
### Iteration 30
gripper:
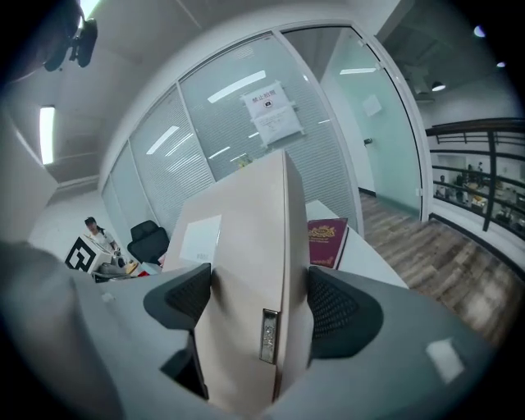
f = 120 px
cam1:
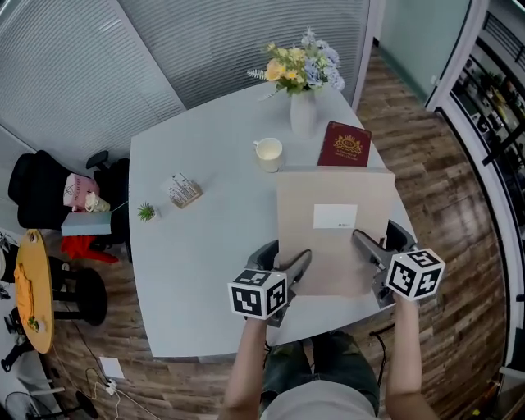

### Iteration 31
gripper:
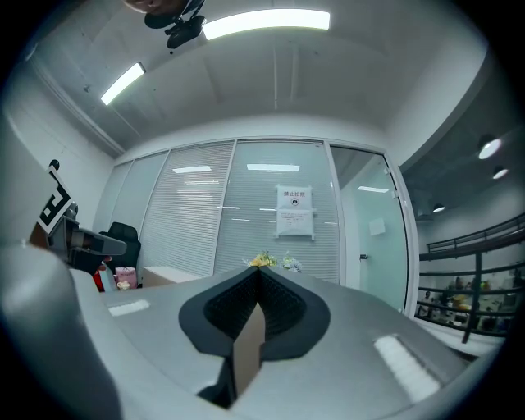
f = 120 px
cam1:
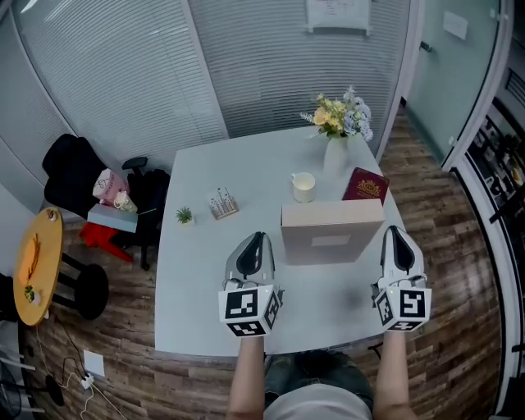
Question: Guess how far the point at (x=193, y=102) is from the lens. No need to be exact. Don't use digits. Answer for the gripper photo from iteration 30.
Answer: eighty-seven centimetres

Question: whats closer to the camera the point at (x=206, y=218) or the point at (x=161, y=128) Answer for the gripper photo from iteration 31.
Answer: the point at (x=206, y=218)

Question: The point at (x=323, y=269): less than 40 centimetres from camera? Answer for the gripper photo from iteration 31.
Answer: no

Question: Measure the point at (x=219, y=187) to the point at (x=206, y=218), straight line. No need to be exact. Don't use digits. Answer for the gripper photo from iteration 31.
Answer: thirty-four centimetres

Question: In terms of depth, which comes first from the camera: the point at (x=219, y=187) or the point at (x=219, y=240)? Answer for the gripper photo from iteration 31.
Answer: the point at (x=219, y=240)

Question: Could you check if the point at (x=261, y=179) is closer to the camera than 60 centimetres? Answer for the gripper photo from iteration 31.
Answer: no

